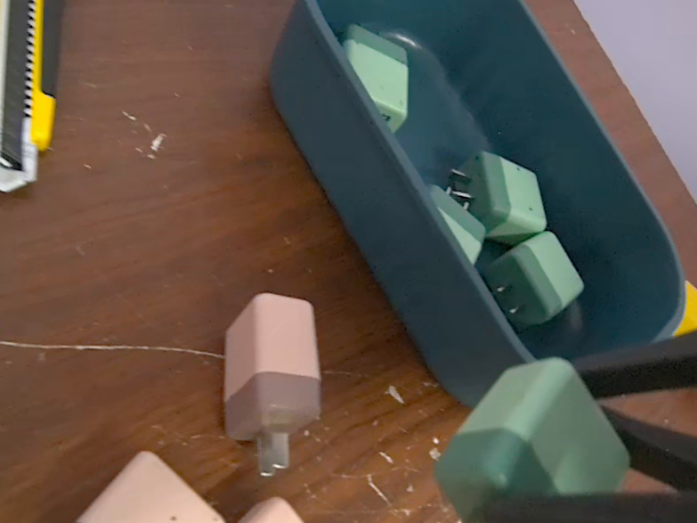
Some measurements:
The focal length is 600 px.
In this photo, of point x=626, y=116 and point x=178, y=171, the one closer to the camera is point x=178, y=171.
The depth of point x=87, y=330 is 9 inches.
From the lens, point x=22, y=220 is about 9 inches away.
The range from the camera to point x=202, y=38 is 13 inches.
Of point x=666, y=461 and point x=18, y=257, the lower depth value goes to point x=666, y=461.
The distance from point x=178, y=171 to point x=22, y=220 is 3 inches.
